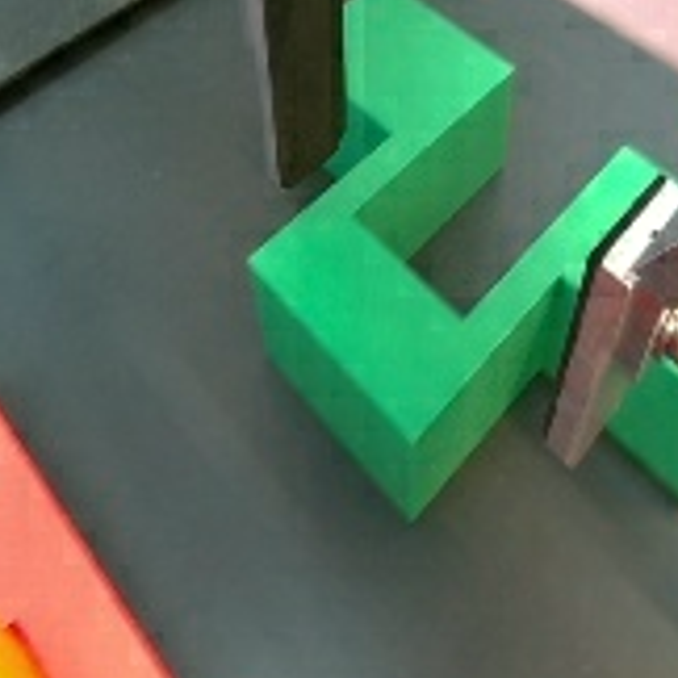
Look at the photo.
How much further away from here is the spot at x=148, y=278 than the spot at x=311, y=391? Tell me briefly. by 37 mm
dist the spot at x=148, y=278 to the spot at x=290, y=2? Tell me briefly. Estimated: 86 mm.
For this image, determine the depth of the spot at x=27, y=215. Tell me briefly. Depth: 235 mm.
Measure the spot at x=357, y=110 to the spot at x=27, y=215, straight line. Tell me briefly. Best guess: 118 mm.
Let me know the depth of the spot at x=646, y=202. Answer in a sentence. It's roughly 114 mm from the lens.
Check whether the distance from the camera to the spot at x=27, y=650 exceeds 180 mm. (yes/no) no
